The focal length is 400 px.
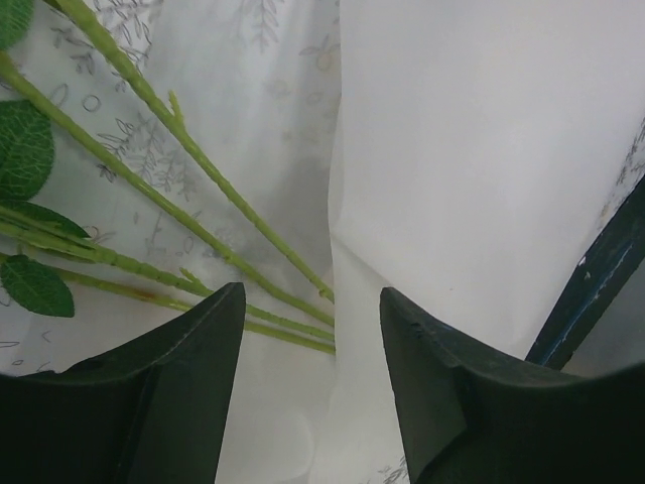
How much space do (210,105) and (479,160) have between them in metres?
0.183

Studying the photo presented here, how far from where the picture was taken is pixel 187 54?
0.166 meters

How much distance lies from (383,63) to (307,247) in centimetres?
10.9

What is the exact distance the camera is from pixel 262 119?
19.2 cm

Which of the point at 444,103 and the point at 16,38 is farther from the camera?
the point at 444,103

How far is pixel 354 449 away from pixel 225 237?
0.748ft

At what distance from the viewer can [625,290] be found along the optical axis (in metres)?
0.490

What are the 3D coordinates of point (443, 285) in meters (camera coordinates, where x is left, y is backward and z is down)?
(-0.096, -0.292, 0.030)

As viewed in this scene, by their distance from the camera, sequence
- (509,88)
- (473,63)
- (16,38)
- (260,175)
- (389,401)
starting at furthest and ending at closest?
(389,401) → (509,88) → (473,63) → (260,175) → (16,38)

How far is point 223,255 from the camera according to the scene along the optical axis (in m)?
0.208

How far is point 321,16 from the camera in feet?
0.614

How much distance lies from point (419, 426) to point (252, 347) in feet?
0.525

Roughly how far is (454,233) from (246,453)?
0.210 m

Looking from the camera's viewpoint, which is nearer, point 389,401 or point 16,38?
point 16,38

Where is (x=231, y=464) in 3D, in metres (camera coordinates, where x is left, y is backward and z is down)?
(0.057, -0.267, 0.149)

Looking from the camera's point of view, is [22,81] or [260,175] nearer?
[22,81]

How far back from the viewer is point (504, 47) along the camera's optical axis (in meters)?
0.243

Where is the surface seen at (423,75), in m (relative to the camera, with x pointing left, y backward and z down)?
(-0.062, -0.224, -0.097)

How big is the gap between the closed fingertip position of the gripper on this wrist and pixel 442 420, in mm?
79

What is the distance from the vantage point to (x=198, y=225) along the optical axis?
0.195 metres

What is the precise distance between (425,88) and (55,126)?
18.7cm

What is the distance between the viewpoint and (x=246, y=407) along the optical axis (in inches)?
10.05

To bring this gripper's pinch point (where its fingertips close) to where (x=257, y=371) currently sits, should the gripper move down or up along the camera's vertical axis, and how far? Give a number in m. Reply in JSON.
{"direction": "down", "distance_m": 0.061}

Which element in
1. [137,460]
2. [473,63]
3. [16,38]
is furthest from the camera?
[473,63]

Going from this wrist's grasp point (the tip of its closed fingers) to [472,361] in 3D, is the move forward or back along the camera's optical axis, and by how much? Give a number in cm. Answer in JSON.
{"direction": "back", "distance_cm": 7.2}

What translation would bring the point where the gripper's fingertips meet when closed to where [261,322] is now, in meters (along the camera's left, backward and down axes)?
(0.030, -0.086, 0.028)

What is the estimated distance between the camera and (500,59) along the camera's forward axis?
245 millimetres
